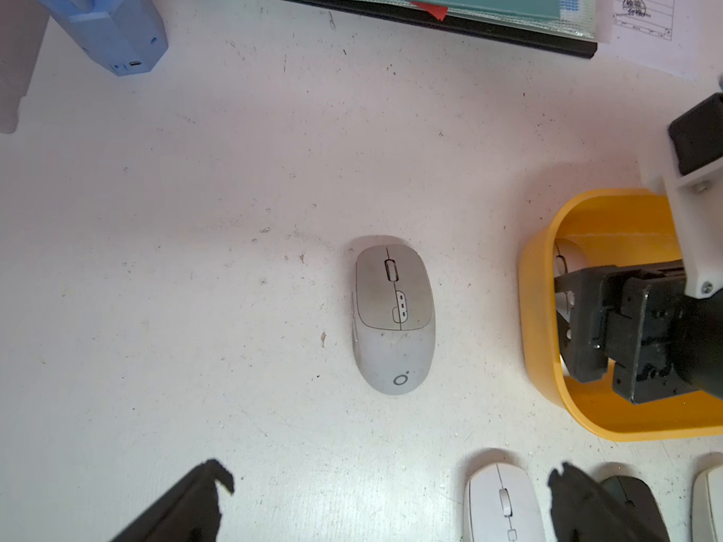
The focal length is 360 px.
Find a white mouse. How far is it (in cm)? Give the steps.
Pixel: (391, 298)
Edge pixels: (352, 319), (434, 319)
Span in pixels = 434 - 352 = 82 px
Real span ~ 6.0 cm
Depth = focal length * real span / span in pixels = 360 * 6.0 / 82 = 26.3 cm
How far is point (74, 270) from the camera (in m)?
0.266
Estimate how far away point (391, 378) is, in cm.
26.6
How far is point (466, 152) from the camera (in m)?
0.316
